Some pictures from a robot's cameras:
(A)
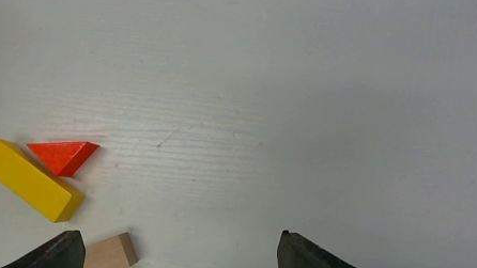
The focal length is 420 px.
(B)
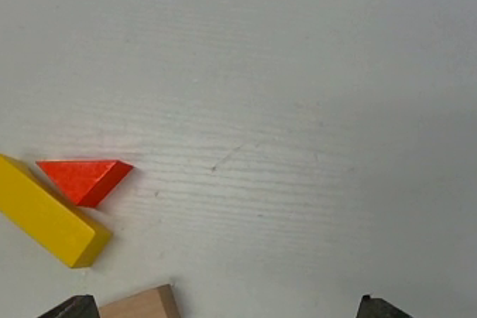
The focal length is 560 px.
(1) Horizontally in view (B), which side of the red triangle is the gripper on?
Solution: right
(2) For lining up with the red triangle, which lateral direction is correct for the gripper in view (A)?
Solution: left
